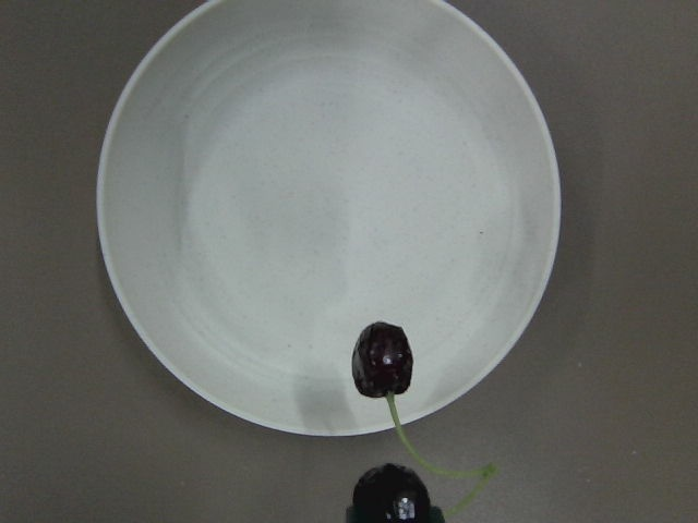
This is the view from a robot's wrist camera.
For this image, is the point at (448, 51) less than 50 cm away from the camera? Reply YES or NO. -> YES
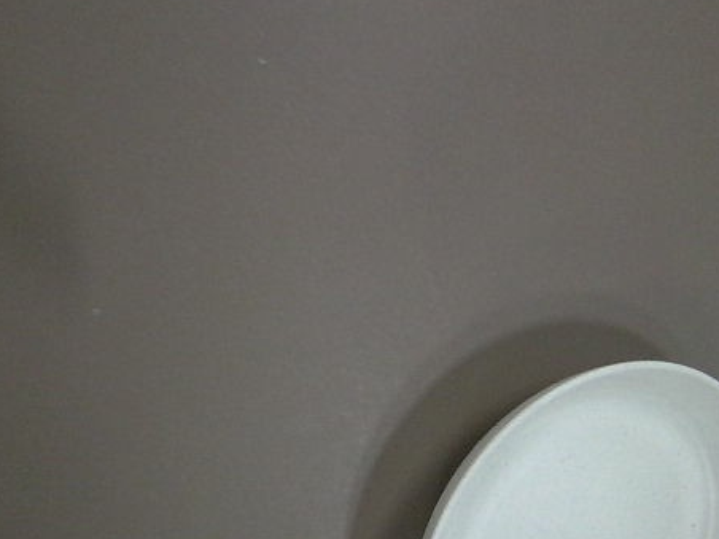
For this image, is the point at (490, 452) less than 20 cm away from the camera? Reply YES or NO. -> NO
